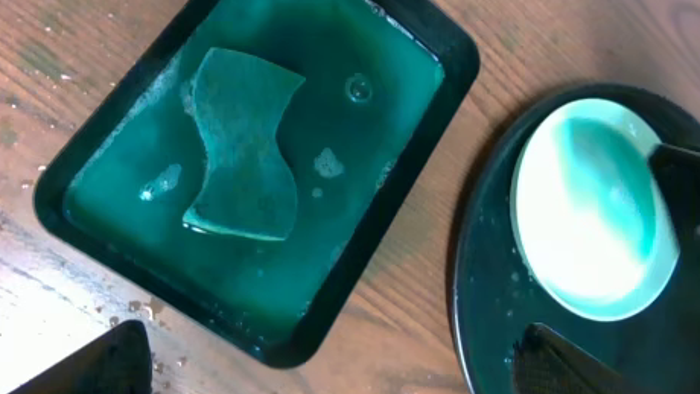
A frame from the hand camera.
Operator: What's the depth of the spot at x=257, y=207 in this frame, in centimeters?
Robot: 32.6
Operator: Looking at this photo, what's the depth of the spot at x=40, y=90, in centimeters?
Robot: 29.2
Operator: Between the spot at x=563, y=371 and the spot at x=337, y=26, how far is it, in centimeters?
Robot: 32.8
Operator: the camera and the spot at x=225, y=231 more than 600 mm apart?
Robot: no
